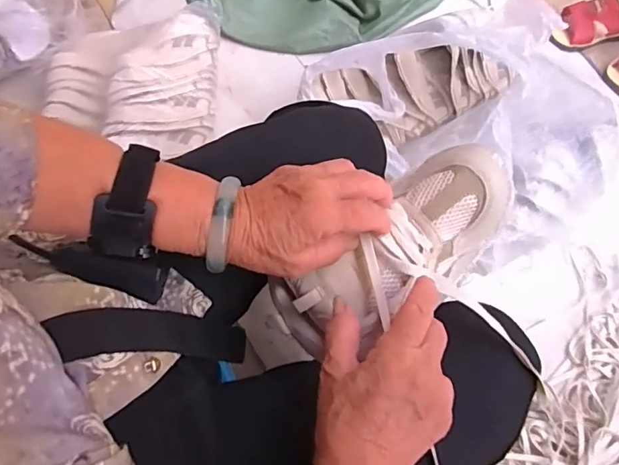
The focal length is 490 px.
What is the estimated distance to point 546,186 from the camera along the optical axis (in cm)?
67.6

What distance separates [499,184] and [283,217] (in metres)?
0.171

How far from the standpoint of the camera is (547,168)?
684mm

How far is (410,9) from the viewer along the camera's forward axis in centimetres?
96.9

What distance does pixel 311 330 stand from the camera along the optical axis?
0.391 metres

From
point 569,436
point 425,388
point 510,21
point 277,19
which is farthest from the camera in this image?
point 277,19

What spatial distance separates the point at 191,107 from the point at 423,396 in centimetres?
59.9

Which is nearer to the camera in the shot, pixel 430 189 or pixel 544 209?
pixel 430 189

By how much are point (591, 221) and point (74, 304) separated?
841mm

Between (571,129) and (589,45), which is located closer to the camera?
(571,129)

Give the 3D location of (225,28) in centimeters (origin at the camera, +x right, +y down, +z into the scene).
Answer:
(-16.6, -40.2, 92.7)

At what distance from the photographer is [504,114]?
0.581 metres

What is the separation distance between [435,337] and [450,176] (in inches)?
4.90

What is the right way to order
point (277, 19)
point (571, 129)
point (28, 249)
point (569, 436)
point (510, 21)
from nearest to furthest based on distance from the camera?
point (28, 249)
point (510, 21)
point (571, 129)
point (569, 436)
point (277, 19)

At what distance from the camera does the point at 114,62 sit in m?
0.737

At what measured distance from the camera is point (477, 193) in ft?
1.212

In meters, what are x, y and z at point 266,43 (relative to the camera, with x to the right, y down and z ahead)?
(-0.086, -0.376, 0.939)

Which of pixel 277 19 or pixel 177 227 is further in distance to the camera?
pixel 277 19

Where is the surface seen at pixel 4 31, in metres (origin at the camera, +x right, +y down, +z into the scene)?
(-0.486, -0.319, 0.744)

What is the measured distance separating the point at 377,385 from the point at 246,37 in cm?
81.7

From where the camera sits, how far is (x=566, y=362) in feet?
2.613

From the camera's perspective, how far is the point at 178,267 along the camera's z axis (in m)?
0.385

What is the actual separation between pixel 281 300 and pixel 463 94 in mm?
599
